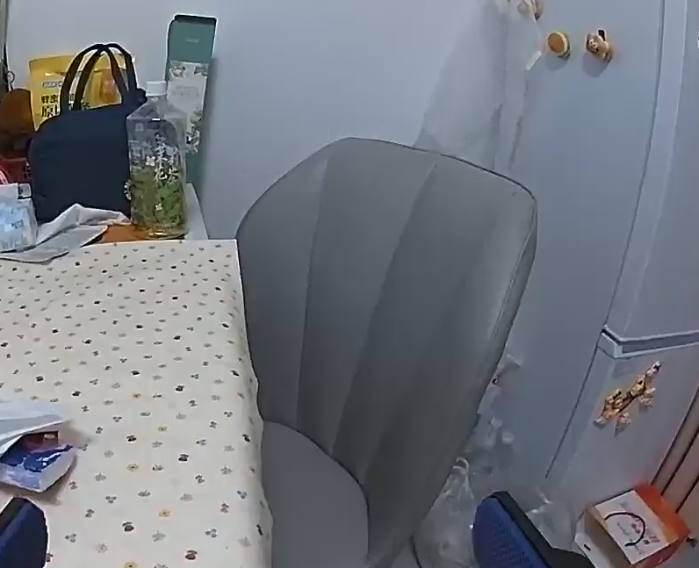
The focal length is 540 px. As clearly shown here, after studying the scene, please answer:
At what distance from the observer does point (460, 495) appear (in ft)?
3.486

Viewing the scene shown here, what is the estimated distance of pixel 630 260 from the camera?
3.095ft

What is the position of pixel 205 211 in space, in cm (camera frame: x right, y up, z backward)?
(-32.8, 17.3, -121.6)

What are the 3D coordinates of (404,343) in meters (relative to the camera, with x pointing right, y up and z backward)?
(0.073, -0.078, -0.709)

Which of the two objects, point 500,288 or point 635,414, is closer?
point 500,288

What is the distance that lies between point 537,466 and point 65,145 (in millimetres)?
1203

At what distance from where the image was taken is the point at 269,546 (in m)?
0.334

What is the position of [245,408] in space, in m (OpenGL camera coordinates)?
(-0.086, -0.104, -0.438)

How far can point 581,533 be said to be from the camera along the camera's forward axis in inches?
47.76

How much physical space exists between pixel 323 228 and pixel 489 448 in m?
0.733

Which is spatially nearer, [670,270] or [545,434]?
[670,270]

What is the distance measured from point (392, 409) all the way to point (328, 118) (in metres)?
0.751

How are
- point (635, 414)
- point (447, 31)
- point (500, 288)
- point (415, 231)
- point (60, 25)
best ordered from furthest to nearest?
point (447, 31)
point (635, 414)
point (60, 25)
point (415, 231)
point (500, 288)

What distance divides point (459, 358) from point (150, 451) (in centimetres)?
34.8

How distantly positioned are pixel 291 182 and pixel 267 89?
1.387ft

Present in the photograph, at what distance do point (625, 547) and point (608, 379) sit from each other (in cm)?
45.8

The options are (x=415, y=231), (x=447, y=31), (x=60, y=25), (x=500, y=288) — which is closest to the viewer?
(x=500, y=288)

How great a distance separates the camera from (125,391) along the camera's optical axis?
0.425m

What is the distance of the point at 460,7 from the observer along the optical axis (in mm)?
1183

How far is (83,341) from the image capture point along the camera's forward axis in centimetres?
48.7

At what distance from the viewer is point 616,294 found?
0.983 m

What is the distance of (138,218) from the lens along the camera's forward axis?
0.764m
